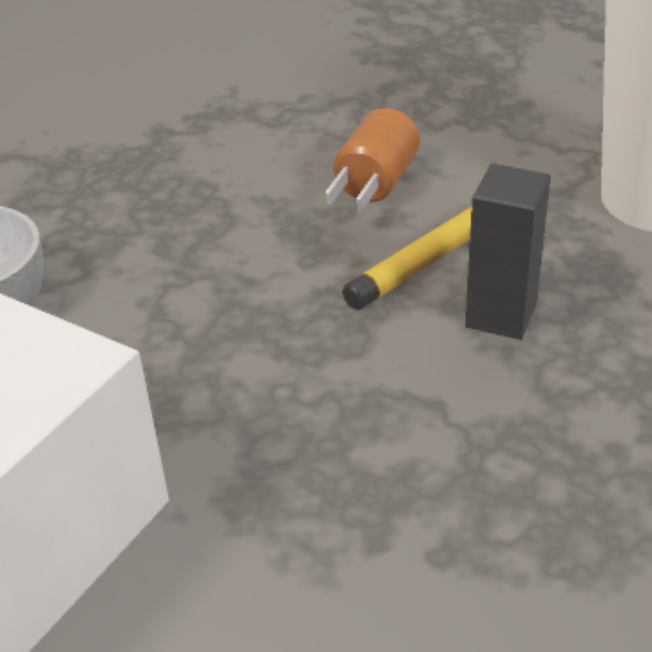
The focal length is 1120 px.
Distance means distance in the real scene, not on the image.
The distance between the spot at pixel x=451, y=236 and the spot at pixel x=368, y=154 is 1.9 inches.
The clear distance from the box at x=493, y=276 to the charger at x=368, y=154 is 2.3 inches.
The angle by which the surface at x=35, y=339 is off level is 0°.
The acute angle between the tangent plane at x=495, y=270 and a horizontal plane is 90°.
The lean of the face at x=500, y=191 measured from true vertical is 89°.
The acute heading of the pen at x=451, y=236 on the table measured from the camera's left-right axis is 43°.
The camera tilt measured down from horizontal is 41°.
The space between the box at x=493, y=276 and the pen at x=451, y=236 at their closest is 0.9 inches.
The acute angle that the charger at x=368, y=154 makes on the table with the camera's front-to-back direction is 25°.
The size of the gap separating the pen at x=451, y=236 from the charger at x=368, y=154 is 1.0 inches.
